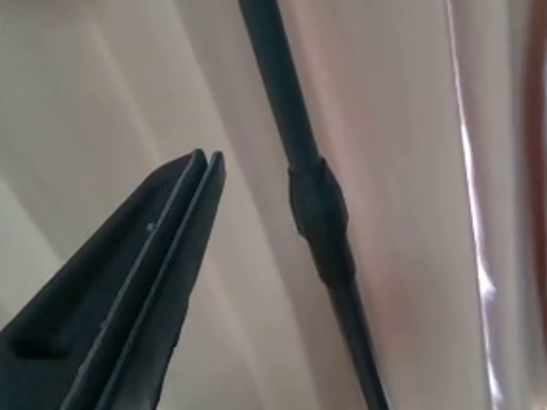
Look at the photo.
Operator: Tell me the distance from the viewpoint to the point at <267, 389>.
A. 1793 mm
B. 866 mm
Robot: B.
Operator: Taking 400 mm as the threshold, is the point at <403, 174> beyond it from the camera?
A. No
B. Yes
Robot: B.
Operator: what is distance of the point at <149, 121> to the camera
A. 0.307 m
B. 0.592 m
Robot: B.
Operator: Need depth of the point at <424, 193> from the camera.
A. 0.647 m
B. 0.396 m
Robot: A.
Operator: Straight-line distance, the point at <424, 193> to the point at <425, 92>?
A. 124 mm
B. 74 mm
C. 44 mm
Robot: A.
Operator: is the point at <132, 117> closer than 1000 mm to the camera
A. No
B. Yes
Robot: B.
